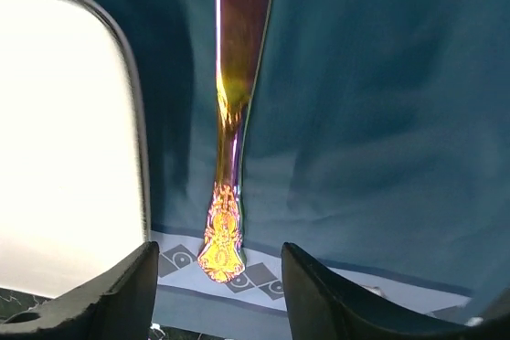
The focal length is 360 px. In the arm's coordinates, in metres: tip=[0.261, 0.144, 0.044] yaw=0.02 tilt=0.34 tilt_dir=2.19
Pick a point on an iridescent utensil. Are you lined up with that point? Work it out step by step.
Iridescent utensil: at (242, 2)
Going straight down, the gripper lands at: (231, 210)
Error right in the picture: about 0.004 m
Error up in the picture: about 0.089 m
Picture right, in the arm's axes = (cos(yaw), sin(yaw)) = (cos(0.02), sin(0.02)) = (1.000, 0.020)
Picture up, in the arm's axes = (-sin(yaw), cos(yaw)) = (-0.020, 1.000)
Move = error right * picture right + error up * picture up = 0.004 * (1.000, 0.020) + 0.089 * (-0.020, 1.000) = (0.002, 0.089) m
Goal = tip + move = (0.261, 0.144) + (0.002, 0.089) = (0.263, 0.233) m
Distance to move = sqrt(0.002^2 + 0.089^2) = 0.089 m
Lined up (within 0.02 m)? 0.089 >= 0.02, so no
